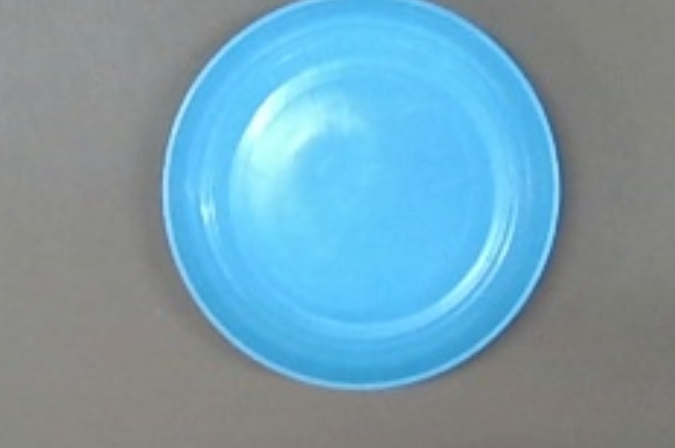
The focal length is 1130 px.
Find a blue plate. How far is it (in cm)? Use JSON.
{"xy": [362, 164], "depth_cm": 58.2}
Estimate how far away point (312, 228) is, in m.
0.588
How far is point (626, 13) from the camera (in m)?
0.572
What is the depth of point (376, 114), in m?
0.577
